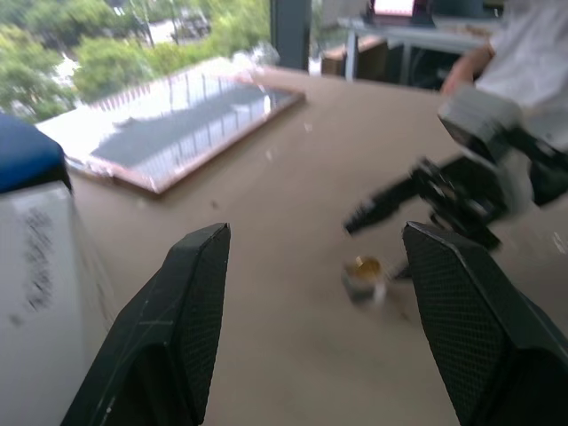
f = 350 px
(1) What is the true 3D distance from point [195, 268] to point [164, 133]?
[a] 396 cm
[b] 52 cm
[c] 201 cm
[d] 102 cm
Solution: b
(2) How far is point [195, 268] from where the picture was taken?
[a] 15 cm
[b] 7 cm
Solution: b
(3) How far from the camera would you say point [421, 258] is?
[a] 19 cm
[b] 9 cm
Solution: b
(4) How much distance separates the camera from point [453, 366]?
[a] 4 cm
[b] 13 cm
[c] 7 cm
Solution: c
(5) So how far away from us is point [90, 145] in this picture?
[a] 51 cm
[b] 206 cm
[c] 25 cm
[d] 103 cm
Solution: a
(6) point [474, 341] further from lens than point [424, 194]
[a] Yes
[b] No
Solution: b
